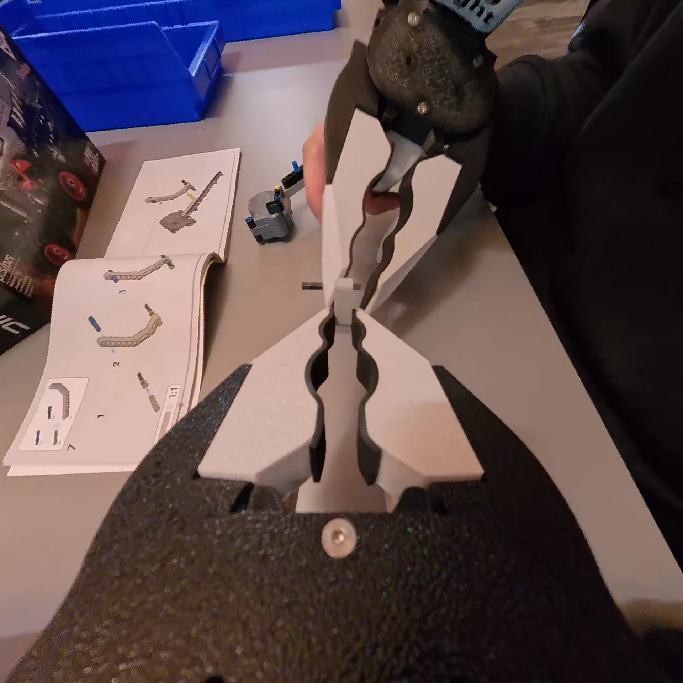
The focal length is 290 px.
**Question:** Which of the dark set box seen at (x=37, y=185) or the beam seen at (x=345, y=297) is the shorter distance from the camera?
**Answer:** beam

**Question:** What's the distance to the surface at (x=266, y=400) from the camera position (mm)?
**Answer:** 83

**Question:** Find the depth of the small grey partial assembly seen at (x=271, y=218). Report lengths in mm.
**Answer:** 263

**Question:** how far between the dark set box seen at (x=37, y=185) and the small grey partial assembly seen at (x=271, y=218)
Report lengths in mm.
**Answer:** 228

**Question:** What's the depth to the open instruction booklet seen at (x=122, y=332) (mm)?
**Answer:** 231

